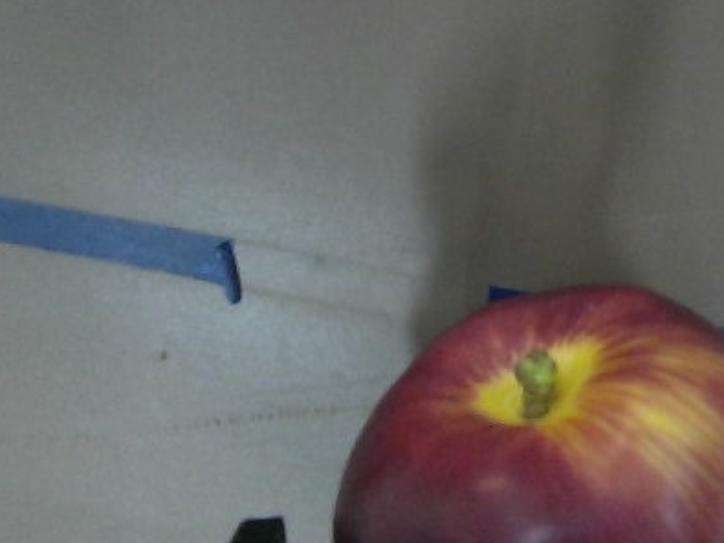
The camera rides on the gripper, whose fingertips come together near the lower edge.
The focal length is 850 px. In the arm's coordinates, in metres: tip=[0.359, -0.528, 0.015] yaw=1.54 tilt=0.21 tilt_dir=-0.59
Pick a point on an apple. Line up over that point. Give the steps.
Apple: at (574, 483)
Going straight down, the gripper lands at: (545, 484)
Gap right in the picture ≈ 0.006 m
Gap up in the picture ≈ 0.036 m
Picture right, in the arm's axes = (cos(yaw), sin(yaw)) = (cos(1.54), sin(1.54)) = (0.031, 1.000)
Picture up, in the arm's axes = (-sin(yaw), cos(yaw)) = (-1.000, 0.031)
Move = gap right * picture right + gap up * picture up = 0.006 * (0.031, 1.000) + 0.036 * (-1.000, 0.031) = (-0.036, 0.007) m
New position = tip + move = (0.359, -0.528) + (-0.036, 0.007) = (0.323, -0.521) m
Distance to move = sqrt((-0.036)^2 + 0.007^2) = 0.037 m
Lined up before the move (within 0.02 m)? 0.037 >= 0.02, so no
